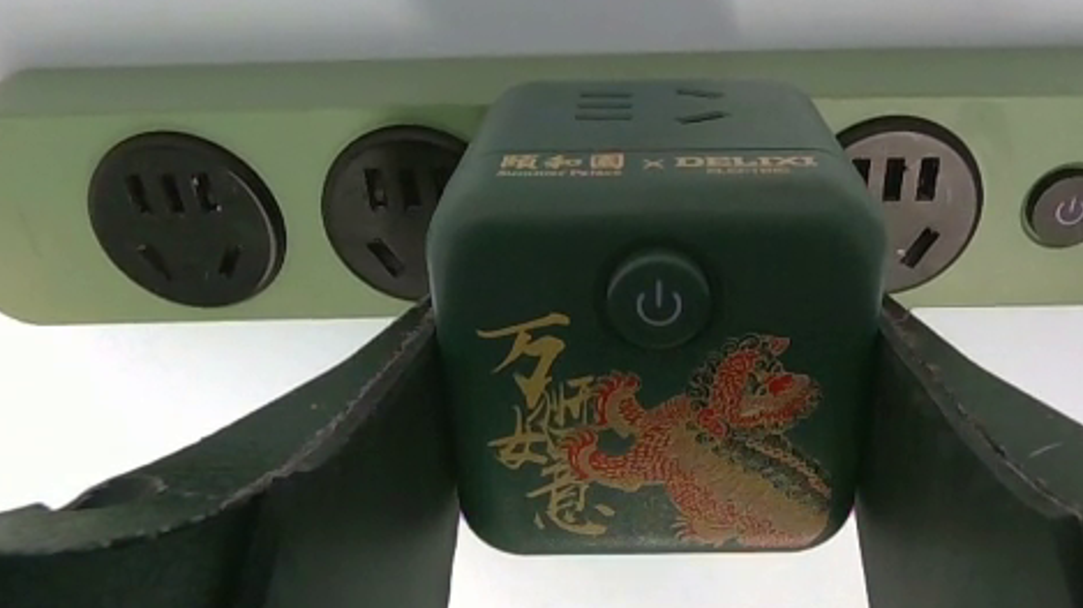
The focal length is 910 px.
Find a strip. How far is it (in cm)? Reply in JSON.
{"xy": [10, 199], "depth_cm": 19.7}
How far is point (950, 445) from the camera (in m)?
0.097
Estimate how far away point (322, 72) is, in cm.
20.9
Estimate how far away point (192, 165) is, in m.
0.192
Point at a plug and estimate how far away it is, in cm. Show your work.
Location: (647, 327)
Endpoints: (437, 314), (880, 314)
Apparent size = 880 - 437 = 443 px
Real size: about 5.9 cm
Depth = focal length * real size / apparent size = 910 * 5.9 / 443 = 12.1 cm
